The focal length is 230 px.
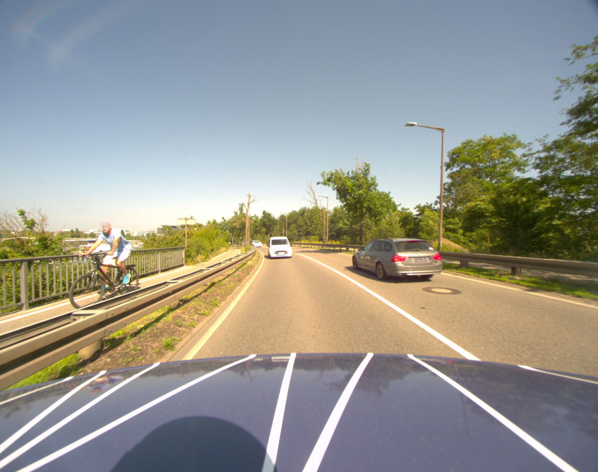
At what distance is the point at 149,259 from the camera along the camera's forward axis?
9.31 m

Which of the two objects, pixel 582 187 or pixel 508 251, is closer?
pixel 582 187

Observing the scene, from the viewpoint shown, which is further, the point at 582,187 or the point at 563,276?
the point at 582,187

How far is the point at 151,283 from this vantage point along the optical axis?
7747mm

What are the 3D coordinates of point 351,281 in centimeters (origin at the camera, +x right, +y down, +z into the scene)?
(191, 166, 839)

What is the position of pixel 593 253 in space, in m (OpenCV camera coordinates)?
(10.44, 0.62, 8.33)

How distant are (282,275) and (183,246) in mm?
6457

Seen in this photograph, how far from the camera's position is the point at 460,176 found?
24439mm

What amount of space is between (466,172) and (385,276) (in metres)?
24.6

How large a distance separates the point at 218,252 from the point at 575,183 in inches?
907

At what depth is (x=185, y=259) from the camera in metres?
12.2

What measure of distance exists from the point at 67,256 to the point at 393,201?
46.5 metres

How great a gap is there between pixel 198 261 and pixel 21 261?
6.87 m

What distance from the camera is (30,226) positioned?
368 inches

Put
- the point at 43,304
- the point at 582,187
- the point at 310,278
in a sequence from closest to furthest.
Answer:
the point at 43,304 → the point at 310,278 → the point at 582,187

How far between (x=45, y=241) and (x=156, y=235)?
157 inches

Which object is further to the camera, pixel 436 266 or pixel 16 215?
pixel 16 215

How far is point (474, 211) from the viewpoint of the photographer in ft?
58.7

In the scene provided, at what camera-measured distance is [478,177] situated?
28345 mm

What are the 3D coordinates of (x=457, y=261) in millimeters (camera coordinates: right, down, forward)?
(3844, 629, 5621)

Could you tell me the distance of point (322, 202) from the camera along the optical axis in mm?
36916

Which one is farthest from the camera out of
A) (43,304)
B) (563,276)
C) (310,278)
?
(310,278)

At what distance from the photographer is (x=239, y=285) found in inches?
310
